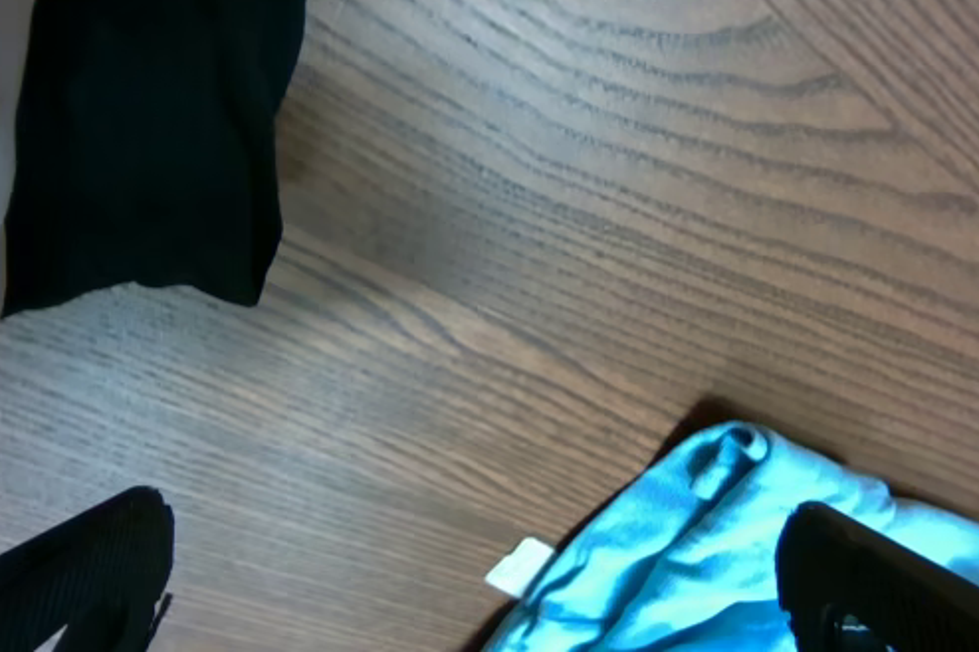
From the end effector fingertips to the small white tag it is 178 mm.
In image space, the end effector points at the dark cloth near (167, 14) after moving up.
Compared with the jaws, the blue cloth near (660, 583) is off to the right.
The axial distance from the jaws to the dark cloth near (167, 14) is 40 mm.
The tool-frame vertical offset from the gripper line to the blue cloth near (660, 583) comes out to 139 mm down.
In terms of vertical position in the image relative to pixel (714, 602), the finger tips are further up.
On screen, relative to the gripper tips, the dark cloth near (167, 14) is higher.
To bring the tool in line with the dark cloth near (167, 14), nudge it left.
